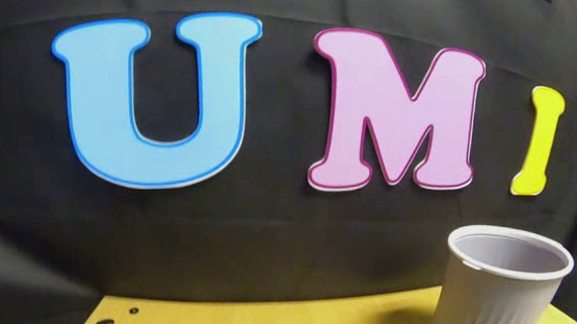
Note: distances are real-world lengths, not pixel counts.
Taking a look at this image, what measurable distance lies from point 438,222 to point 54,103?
2.543ft

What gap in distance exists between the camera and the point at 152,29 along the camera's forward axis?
44.2cm

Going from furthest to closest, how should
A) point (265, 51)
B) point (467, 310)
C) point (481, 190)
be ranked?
1. point (481, 190)
2. point (265, 51)
3. point (467, 310)

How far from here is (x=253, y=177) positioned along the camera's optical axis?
1.739 feet

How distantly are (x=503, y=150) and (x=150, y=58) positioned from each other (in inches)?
28.56

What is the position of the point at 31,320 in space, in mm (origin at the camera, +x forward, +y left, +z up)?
(472, 567, -402)

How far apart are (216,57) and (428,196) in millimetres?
486

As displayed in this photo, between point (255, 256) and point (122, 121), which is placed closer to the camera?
point (122, 121)

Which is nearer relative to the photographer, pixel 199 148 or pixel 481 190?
pixel 199 148

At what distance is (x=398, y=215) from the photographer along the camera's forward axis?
23.89 inches

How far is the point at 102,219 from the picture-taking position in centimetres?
49.3

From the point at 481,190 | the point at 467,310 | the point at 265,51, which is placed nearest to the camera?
the point at 467,310

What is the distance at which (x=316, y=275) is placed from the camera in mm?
611

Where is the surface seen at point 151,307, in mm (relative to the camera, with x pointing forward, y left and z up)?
(579, 285, -353)

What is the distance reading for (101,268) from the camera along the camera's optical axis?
524 millimetres

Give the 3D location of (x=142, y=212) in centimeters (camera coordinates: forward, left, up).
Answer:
(50.7, 24.8, -9.6)

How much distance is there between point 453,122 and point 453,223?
9.56 inches

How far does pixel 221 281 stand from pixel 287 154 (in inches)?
12.08

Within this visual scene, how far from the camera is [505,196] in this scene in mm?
637

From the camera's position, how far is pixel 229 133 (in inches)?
19.41

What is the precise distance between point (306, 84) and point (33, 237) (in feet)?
1.97

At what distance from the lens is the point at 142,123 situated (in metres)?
0.47

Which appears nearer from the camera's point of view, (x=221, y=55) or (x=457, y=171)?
(x=221, y=55)
